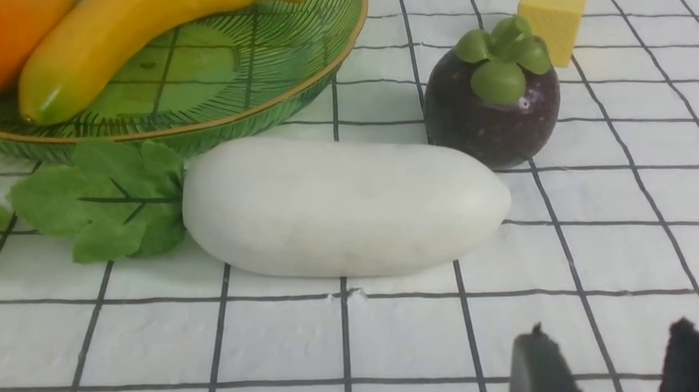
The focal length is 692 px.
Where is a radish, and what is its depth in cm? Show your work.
Location: (345, 206)
Opposite edges: (11, 193), (504, 218)
Apparent span = sqrt((504 - 11)^2 + (218 - 193)^2) = 494 px
True span: about 20.0 cm
Depth = focal length * true span / apparent span = 692 * 20.0 / 494 = 28.0 cm
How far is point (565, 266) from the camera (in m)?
0.293
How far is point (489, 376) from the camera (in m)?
0.252
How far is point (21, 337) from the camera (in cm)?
26.3
